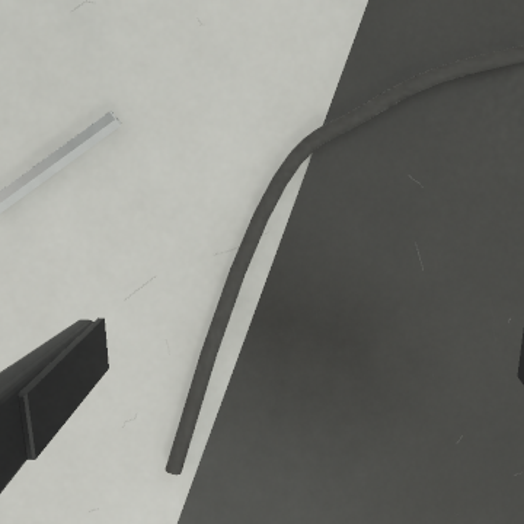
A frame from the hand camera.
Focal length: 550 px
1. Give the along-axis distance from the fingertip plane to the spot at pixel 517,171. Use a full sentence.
Projected onto the approach axis, the distance from the fingertips to the spot at pixel 517,171 comes to 4.5 inches.
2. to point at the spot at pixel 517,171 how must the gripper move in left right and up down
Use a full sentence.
The planar move that aligns the end effector with the spot at pixel 517,171 is 3.4 inches right and 1.2 inches up.
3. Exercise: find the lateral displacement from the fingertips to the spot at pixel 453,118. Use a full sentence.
The off-center distance of the spot at pixel 453,118 from the gripper centerline is 2.3 inches right.
